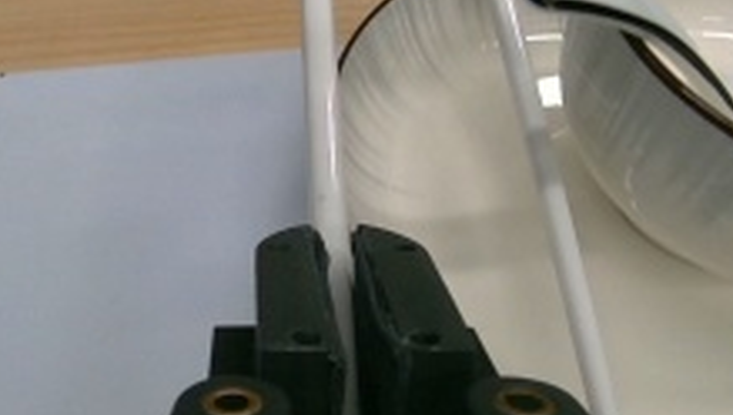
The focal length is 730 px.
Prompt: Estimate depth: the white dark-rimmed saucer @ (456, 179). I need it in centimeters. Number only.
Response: 21

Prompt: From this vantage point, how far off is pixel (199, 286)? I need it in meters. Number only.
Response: 0.19

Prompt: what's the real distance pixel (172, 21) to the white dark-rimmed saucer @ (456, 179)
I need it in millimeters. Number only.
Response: 136

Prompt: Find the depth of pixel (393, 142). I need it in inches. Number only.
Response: 8

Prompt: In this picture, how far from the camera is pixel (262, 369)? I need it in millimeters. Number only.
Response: 75

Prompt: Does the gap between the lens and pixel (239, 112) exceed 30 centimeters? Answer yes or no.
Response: No

